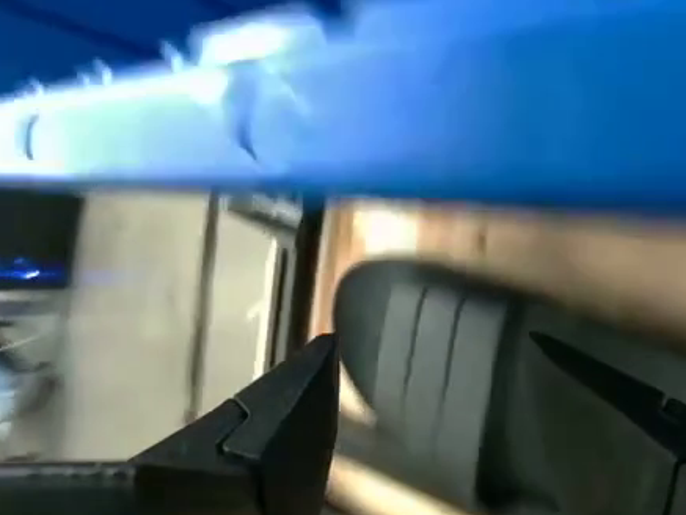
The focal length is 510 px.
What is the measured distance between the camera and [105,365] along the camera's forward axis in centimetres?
220.6

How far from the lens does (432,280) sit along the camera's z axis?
0.739 ft

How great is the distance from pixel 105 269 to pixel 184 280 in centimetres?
56.2

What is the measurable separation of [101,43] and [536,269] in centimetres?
20.7

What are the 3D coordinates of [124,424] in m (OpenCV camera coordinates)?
(-0.861, 0.667, 2.089)

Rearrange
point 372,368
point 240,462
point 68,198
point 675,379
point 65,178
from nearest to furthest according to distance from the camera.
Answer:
point 240,462 → point 65,178 → point 675,379 → point 372,368 → point 68,198

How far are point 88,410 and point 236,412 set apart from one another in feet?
8.336

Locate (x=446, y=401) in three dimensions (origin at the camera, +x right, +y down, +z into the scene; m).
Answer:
(0.045, 0.062, 0.213)

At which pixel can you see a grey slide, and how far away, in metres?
(429, 376), 0.220 metres

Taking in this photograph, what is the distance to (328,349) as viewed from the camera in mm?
96

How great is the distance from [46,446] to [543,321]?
290.7 cm

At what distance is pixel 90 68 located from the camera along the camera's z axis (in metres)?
0.210

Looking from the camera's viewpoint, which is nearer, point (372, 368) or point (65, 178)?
point (65, 178)

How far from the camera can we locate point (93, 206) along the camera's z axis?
233.4cm

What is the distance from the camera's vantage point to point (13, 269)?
2.293 metres

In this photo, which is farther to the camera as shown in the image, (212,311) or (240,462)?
(212,311)

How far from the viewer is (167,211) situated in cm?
195.5

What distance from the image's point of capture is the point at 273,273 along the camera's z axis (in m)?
0.322
